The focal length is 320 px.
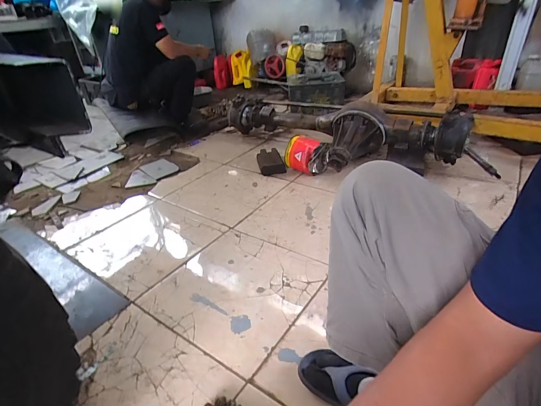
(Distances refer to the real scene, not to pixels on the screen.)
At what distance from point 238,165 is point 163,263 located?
0.779 metres

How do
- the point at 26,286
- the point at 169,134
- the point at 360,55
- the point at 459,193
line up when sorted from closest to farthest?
the point at 26,286, the point at 459,193, the point at 169,134, the point at 360,55

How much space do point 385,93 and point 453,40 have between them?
1.596 ft

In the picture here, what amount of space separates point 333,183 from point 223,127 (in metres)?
0.983

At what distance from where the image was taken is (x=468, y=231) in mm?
382

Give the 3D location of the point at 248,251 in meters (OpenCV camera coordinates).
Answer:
(-0.070, 0.158, 1.049)

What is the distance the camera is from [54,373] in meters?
0.405

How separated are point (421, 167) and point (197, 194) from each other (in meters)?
0.942

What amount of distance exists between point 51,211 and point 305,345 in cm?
115.8

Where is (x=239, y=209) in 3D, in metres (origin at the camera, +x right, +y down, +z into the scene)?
(-0.123, 0.026, 1.277)

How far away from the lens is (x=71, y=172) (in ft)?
5.316

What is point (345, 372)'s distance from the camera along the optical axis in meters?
0.603

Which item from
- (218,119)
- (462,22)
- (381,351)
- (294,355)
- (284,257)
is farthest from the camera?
(218,119)

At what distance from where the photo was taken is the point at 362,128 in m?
1.443

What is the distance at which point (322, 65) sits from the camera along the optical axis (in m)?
2.427

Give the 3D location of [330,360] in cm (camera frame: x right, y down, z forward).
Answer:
(12.0, 31.7, 64.6)

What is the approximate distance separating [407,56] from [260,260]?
194.2 centimetres

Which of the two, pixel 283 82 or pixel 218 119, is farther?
pixel 283 82

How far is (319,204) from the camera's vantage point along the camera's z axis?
126.4cm

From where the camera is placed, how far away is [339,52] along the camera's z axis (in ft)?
7.663

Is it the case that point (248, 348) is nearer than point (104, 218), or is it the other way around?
point (248, 348)

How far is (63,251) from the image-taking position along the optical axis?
109.5cm

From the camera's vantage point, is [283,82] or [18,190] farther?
[283,82]
